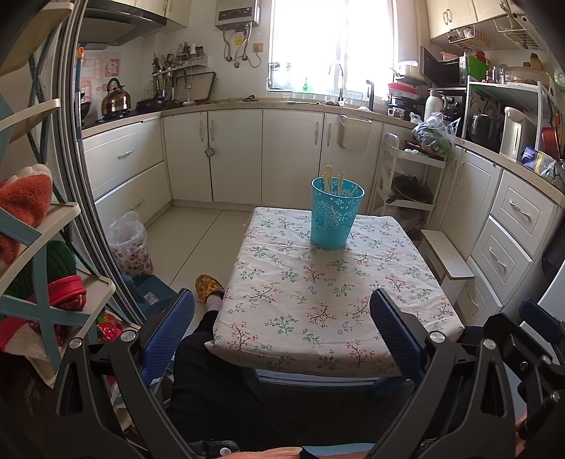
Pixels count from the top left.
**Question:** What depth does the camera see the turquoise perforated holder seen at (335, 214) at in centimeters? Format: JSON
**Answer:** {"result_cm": 49.0}

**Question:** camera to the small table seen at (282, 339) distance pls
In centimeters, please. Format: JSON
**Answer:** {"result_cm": 32.9}

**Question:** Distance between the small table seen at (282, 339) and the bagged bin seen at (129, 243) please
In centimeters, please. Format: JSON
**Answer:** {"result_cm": 83.7}

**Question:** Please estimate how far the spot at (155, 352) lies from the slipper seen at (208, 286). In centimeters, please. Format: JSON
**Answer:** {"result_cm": 90.3}

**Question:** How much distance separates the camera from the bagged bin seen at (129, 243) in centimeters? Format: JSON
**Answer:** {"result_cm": 80.1}

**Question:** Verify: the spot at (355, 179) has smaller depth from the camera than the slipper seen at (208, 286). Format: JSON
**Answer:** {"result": false}

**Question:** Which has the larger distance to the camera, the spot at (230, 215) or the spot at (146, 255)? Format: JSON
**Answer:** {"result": "spot at (230, 215)"}

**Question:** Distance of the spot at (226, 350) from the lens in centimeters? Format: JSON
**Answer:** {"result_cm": 30.7}

